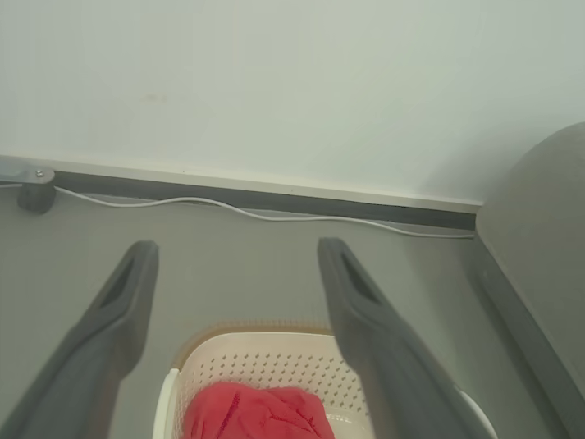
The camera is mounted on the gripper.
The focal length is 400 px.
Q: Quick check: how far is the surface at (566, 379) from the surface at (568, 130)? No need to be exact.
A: Roughly 349 millimetres.
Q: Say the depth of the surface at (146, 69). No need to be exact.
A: About 606 millimetres.
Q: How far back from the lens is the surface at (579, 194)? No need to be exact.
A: 551 millimetres from the camera.
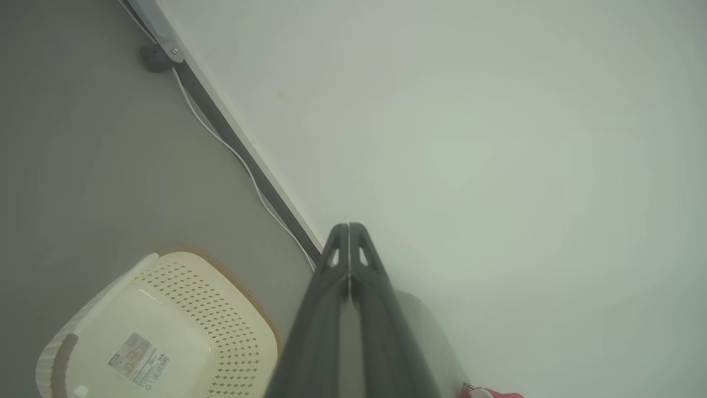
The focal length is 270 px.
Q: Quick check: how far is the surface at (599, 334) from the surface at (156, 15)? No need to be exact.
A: Roughly 1553 millimetres.
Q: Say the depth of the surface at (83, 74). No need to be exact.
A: About 454 millimetres.
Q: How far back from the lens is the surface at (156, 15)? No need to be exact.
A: 546 millimetres from the camera.
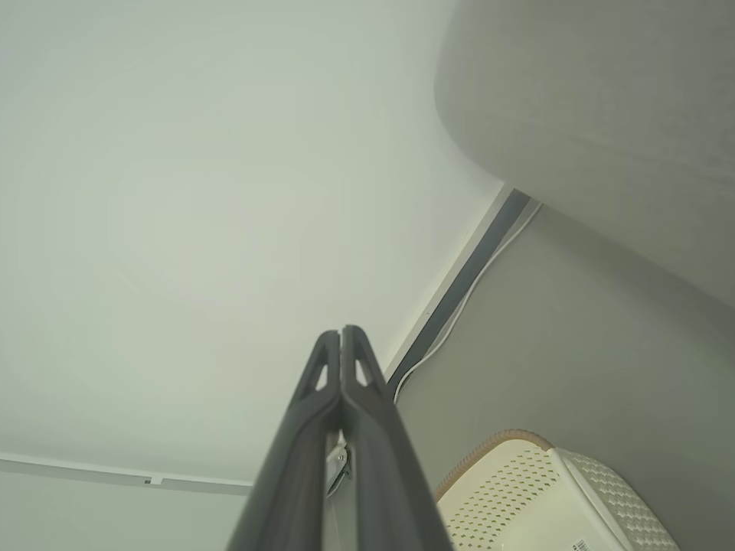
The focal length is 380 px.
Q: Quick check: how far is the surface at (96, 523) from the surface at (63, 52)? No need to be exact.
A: Roughly 886 millimetres.
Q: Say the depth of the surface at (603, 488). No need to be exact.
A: About 372 millimetres.
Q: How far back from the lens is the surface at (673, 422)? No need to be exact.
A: 435 millimetres from the camera.
